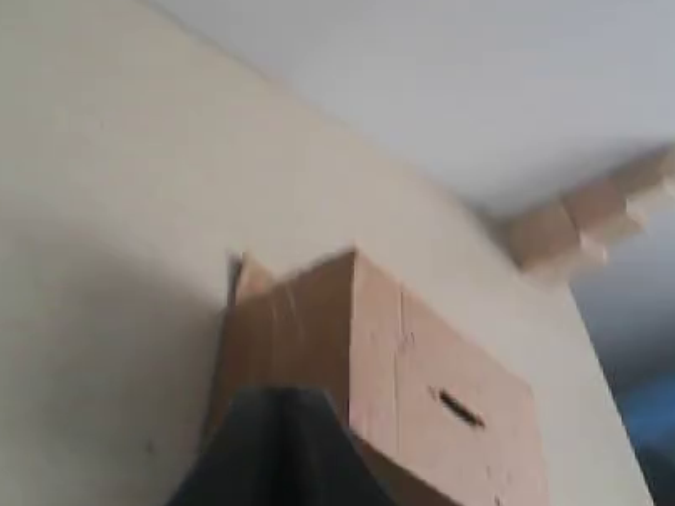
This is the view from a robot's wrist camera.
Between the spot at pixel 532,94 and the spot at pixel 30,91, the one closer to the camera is the spot at pixel 30,91.
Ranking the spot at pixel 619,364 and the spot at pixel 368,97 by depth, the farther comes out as the spot at pixel 619,364.
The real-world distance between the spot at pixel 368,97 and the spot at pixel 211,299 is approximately 0.333 meters.
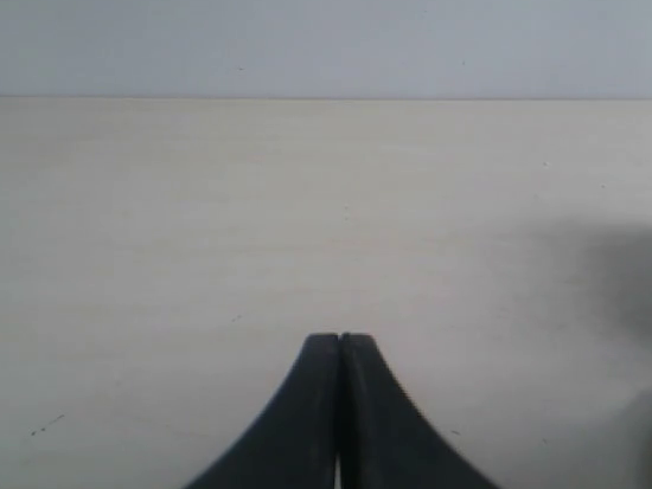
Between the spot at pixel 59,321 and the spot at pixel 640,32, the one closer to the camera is the spot at pixel 59,321.
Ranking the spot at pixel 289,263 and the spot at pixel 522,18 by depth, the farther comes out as the spot at pixel 522,18.
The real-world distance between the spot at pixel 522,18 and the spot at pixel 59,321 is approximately 0.535 meters.
